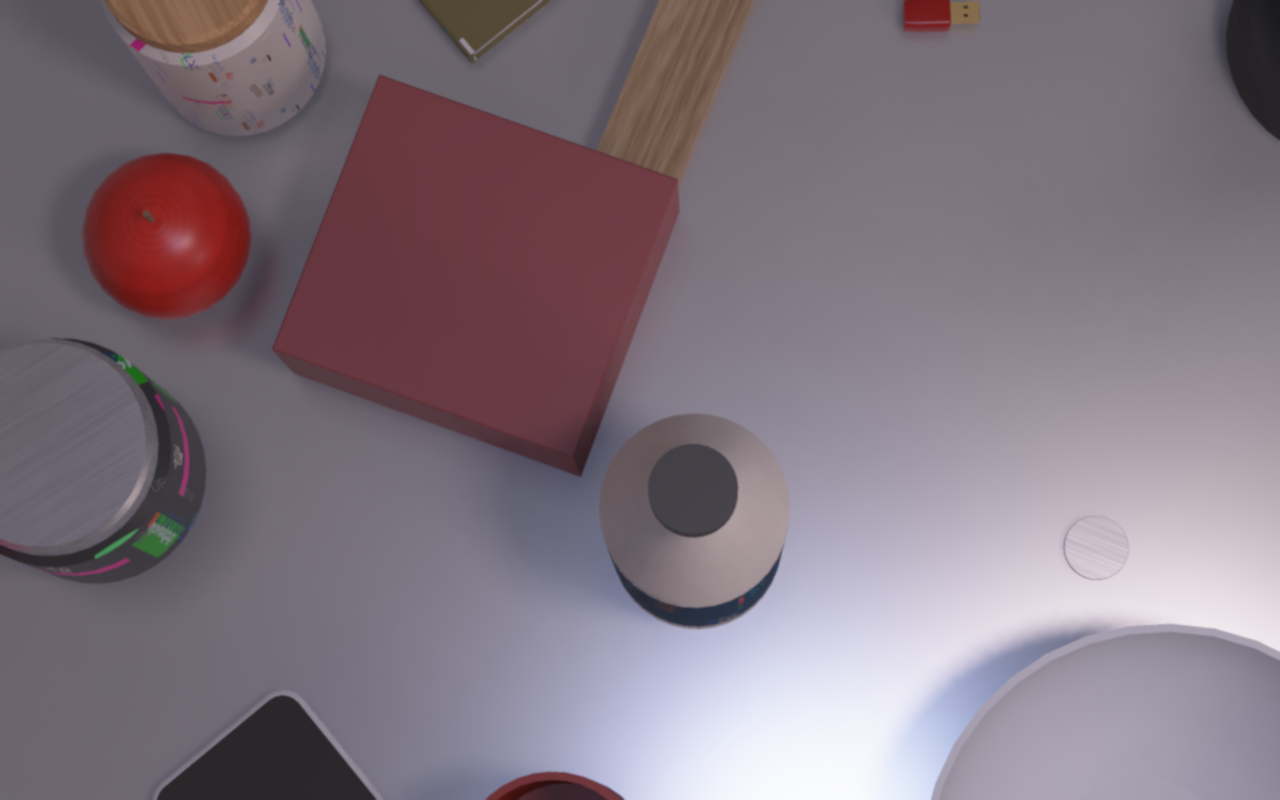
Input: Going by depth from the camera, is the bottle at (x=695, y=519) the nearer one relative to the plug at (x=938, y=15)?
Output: yes
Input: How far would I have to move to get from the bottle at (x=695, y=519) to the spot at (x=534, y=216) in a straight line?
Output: Best guess: 191 mm.
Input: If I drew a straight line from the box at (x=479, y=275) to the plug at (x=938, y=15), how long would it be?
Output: It's about 220 mm.
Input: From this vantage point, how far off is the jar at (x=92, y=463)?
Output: Roughly 1002 mm from the viewpoint.
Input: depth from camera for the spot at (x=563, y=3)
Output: Approximately 1125 mm.
